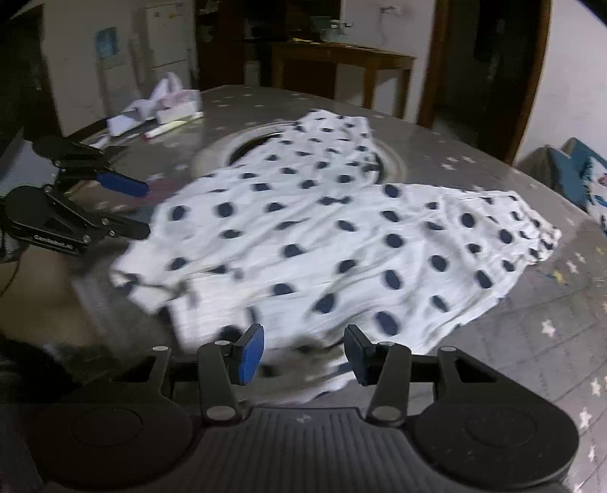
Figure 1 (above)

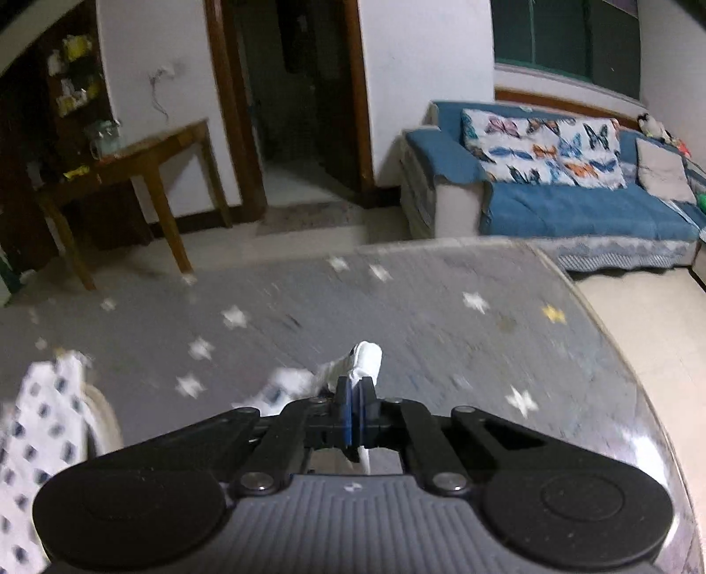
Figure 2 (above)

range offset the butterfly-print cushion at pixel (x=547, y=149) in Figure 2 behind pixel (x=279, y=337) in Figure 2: 117.0 cm.
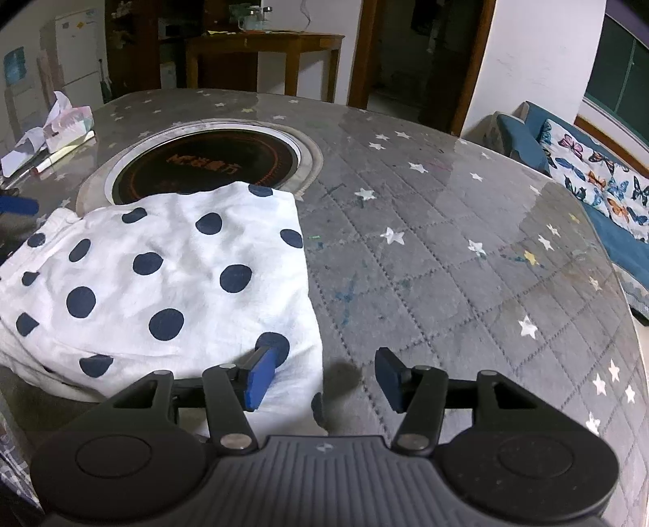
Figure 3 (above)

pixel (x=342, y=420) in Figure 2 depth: 9.4 cm.
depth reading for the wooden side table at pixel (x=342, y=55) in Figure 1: 132.8 cm.
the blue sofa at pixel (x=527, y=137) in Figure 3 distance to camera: 114.6 cm.
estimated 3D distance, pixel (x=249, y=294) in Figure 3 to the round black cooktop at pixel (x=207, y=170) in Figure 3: 24.2 cm.
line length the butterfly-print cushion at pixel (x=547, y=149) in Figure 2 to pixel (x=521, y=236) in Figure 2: 79.1 cm.
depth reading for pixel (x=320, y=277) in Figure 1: 23.2 cm.
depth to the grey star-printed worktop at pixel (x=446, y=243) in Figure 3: 26.9 cm.
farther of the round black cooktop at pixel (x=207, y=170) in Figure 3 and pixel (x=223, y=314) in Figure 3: The round black cooktop at pixel (x=207, y=170) in Figure 3.
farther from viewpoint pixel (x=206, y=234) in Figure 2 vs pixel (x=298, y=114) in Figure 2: Pixel (x=298, y=114) in Figure 2.
